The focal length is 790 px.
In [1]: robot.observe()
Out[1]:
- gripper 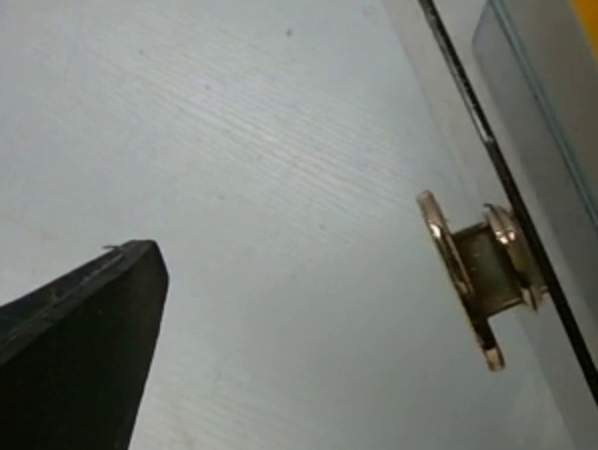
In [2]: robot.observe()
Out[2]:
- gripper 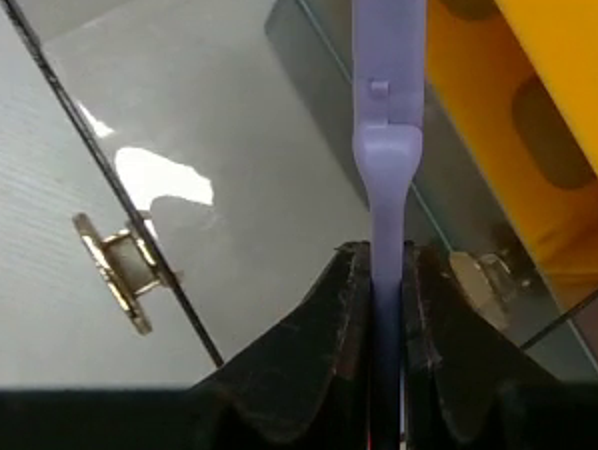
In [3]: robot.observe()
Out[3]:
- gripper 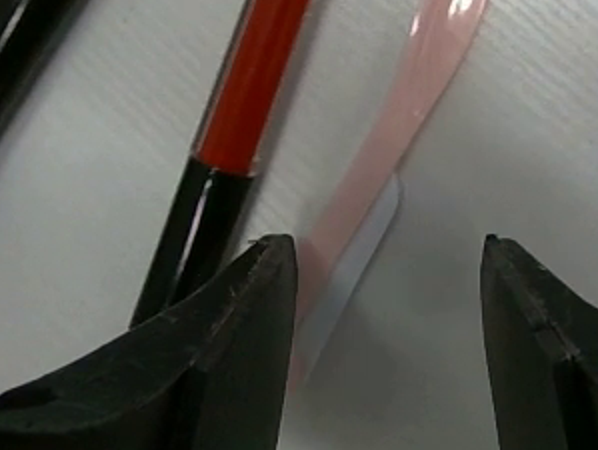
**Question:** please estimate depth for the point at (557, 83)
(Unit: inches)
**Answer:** approx. 5.7 inches

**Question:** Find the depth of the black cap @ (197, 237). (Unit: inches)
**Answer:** approx. 6.1 inches

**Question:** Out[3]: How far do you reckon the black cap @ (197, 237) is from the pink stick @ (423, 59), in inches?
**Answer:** approx. 2.2 inches

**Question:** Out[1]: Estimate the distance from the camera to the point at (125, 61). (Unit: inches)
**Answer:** approx. 14.8 inches

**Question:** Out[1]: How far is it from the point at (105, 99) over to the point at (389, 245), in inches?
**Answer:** approx. 5.9 inches

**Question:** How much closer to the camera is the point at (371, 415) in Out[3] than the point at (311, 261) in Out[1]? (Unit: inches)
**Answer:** 7.8 inches

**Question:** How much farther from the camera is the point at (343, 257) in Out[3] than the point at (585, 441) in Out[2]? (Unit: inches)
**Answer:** 4.9 inches

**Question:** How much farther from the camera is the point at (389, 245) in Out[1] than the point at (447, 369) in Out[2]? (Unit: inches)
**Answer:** 10.8 inches

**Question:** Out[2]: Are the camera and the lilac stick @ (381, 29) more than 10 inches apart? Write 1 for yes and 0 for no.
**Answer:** 0

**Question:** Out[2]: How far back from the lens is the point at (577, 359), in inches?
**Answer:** approx. 12.2 inches

